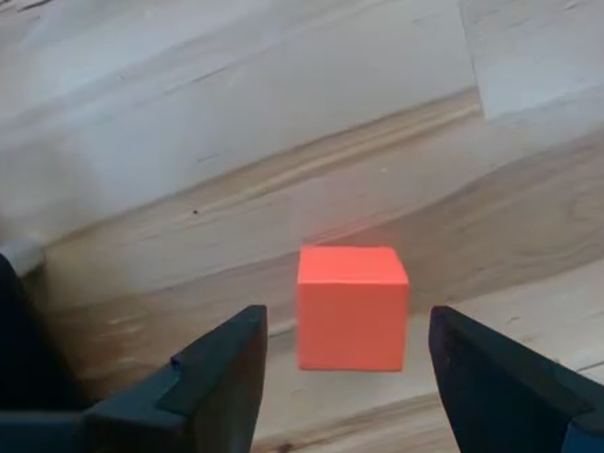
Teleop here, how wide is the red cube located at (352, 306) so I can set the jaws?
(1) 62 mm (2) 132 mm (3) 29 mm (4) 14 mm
(3)
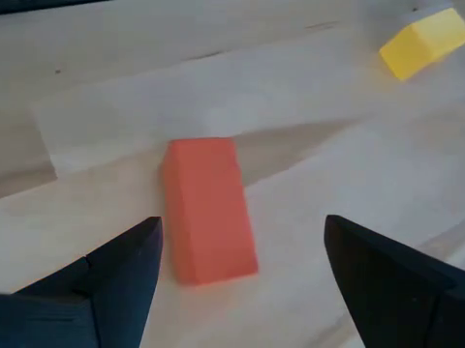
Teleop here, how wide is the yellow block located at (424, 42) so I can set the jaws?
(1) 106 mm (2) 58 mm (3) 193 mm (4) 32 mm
(4)
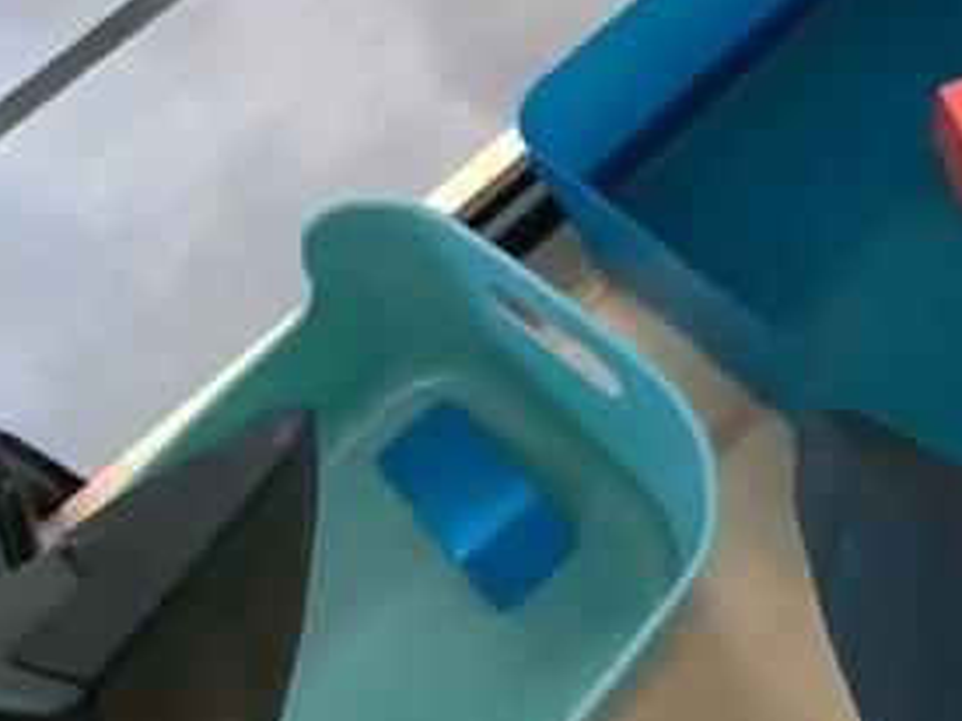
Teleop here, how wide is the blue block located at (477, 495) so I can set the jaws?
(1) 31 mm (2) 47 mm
(1)
